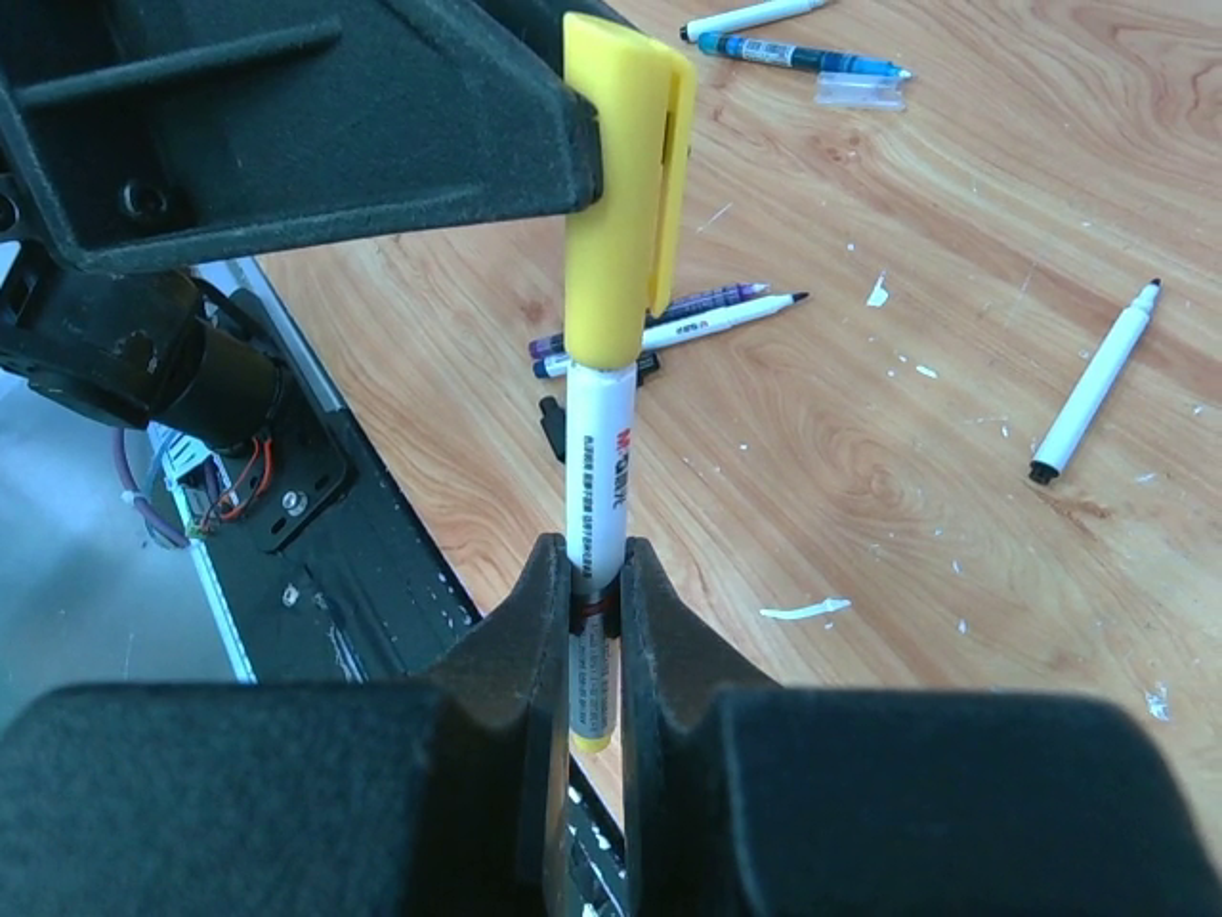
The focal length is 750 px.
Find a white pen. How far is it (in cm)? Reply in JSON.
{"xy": [1054, 453], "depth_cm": 25.7}
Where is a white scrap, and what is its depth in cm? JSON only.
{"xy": [825, 606], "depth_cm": 28.1}
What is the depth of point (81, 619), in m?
0.464
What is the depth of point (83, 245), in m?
0.105
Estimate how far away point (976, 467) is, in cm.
27.5
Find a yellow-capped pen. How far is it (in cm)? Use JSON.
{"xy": [621, 243], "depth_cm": 8.9}
